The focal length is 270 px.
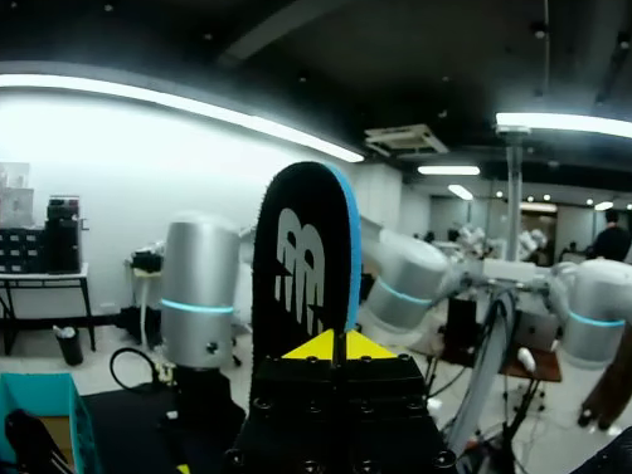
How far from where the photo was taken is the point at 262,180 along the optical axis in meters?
3.702

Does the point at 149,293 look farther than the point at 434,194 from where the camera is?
No

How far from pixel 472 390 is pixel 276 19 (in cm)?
267.1

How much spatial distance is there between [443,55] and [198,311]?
3309mm

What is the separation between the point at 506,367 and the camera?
2.854ft

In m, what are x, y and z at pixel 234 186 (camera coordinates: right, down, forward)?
(-1.085, -0.657, 3.374)

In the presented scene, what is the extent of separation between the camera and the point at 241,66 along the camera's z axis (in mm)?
2749

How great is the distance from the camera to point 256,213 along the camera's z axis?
364.9cm

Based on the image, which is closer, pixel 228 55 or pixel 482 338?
pixel 482 338

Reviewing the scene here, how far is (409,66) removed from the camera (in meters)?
2.640

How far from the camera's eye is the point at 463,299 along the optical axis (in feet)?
3.486

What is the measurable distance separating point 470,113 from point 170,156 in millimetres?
4327

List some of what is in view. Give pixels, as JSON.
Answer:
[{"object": "insole", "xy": [305, 262]}]

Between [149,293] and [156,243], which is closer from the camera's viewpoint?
[156,243]

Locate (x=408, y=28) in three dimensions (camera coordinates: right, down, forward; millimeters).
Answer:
(875, -2127, 1956)

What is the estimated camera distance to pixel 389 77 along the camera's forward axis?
2.993 m

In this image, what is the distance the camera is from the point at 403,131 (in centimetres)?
323.3

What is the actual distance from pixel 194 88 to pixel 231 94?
493 millimetres
